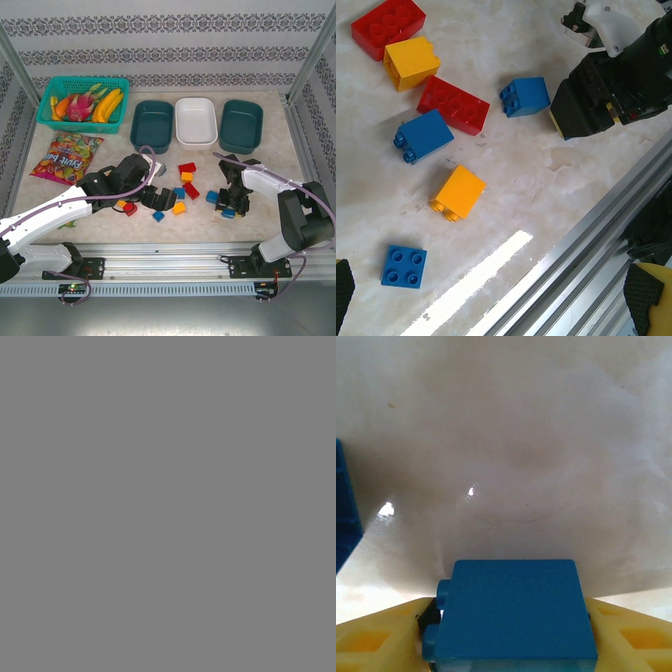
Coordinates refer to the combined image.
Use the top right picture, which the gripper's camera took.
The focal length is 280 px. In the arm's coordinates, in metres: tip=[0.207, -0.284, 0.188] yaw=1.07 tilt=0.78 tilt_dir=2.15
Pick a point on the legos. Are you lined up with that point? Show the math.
Legos: at (457, 192)
Going straight down, the gripper lands at: (409, 249)
Offset right in the image ≈ 0.035 m
Offset up in the image ≈ 0.048 m
Image right, in the arm's axes = (cos(yaw), sin(yaw)) = (cos(1.07), sin(1.07)) = (0.480, 0.877)
Image up, in the arm's axes = (-sin(yaw), cos(yaw)) = (-0.877, 0.480)
Move = offset right × image right + offset up × image up = 0.035 × (0.480, 0.877) + 0.048 × (-0.877, 0.480) = (-0.025, 0.054) m
Target = tip + move = (0.207, -0.284) + (-0.025, 0.054) = (0.182, -0.230) m
Length of the move = √((-0.025)² + 0.054²) = 0.060 m
Lined up (within 0.02 m)? 0.060 ≥ 0.02, so no
